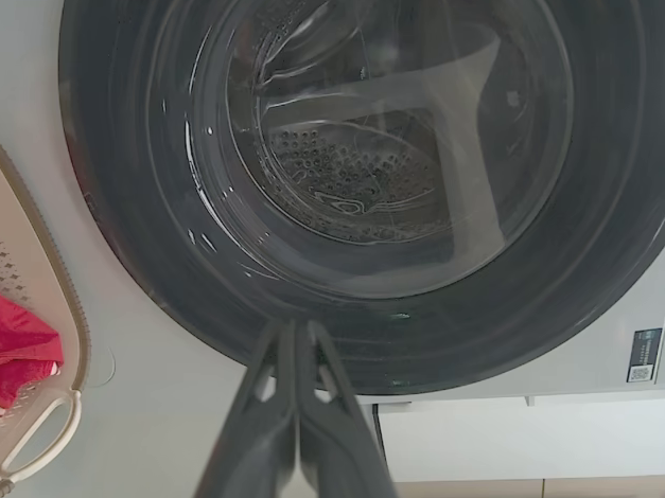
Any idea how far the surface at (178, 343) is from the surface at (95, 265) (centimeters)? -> 11.0 cm
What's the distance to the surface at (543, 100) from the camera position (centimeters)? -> 39.9 cm
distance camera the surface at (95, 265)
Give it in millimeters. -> 456 mm
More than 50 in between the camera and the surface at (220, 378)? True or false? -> false
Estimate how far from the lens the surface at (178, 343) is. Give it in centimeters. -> 49.7 cm
